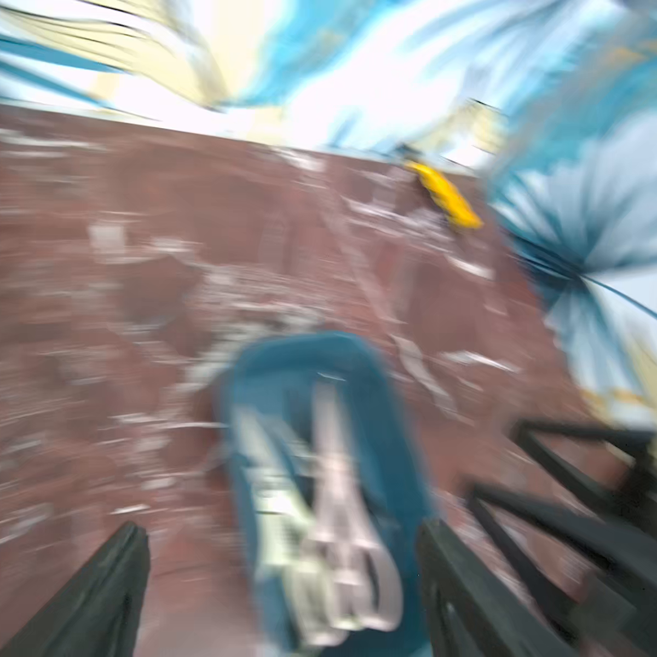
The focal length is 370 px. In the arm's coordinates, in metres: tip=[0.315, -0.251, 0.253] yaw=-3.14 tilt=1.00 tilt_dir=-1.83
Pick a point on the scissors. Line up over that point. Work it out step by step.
Scissors: pixel (327, 553)
Spot straight below the gripper: (167, 532)
Error right in the picture ~ 0.125 m
Error up in the picture ~ -0.013 m
Picture right, in the arm's axes = (cos(yaw), sin(yaw)) = (cos(-3.14), sin(-3.14)) = (-1.000, -0.002)
Picture up, in the arm's axes = (-sin(yaw), cos(yaw)) = (0.002, -1.000)
Move = error right * picture right + error up * picture up = 0.125 * (-1.000, -0.002) + (-0.013) * (0.002, -1.000) = (-0.125, 0.013) m
Goal = tip + move = (0.315, -0.251) + (-0.125, 0.013) = (0.190, -0.238) m
Distance to move = sqrt((-0.125)**2 + 0.013**2) = 0.126 m
Lined up before moving (within 0.02 m)? 0.126 >= 0.02, so no
